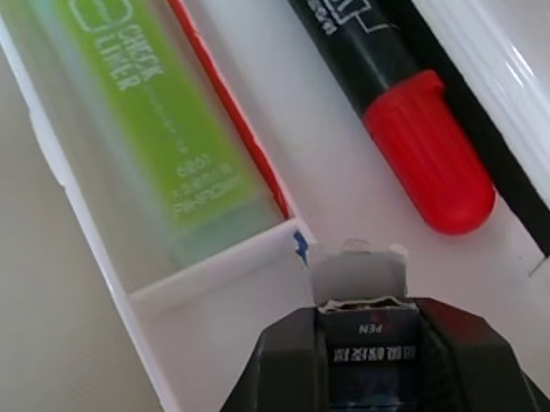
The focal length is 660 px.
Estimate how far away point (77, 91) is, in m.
0.13
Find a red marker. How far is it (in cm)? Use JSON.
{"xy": [396, 96], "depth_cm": 12.8}
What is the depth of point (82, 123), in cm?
12.7
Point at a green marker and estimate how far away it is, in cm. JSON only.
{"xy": [206, 194], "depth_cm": 12.1}
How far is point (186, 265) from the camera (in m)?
0.12
